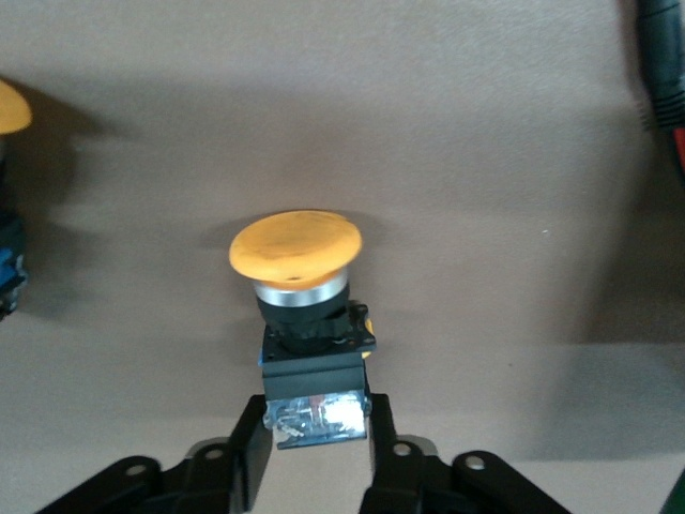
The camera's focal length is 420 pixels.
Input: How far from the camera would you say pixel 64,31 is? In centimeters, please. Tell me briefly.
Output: Measured from the camera, pixel 64,31 is 11.2 cm away.
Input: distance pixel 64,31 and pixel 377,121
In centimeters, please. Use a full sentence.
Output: A straight line from pixel 64,31 to pixel 377,121 would be 9.0 cm long.
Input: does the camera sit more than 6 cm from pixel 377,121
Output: Yes
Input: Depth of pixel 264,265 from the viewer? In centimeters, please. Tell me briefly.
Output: Pixel 264,265 sits 11.3 cm from the camera.
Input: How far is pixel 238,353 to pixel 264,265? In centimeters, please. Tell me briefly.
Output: Straight-line distance, pixel 238,353 to pixel 264,265: 6.3 cm.
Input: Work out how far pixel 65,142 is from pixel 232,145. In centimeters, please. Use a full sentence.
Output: The segment joining pixel 65,142 and pixel 232,145 has a length of 4.9 cm.
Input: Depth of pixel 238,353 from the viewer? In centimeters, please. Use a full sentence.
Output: From the viewpoint of this photo, pixel 238,353 is 16.2 cm away.
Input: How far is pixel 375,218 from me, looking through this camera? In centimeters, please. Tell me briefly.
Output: By my estimate, pixel 375,218 is 14.3 cm from the camera.
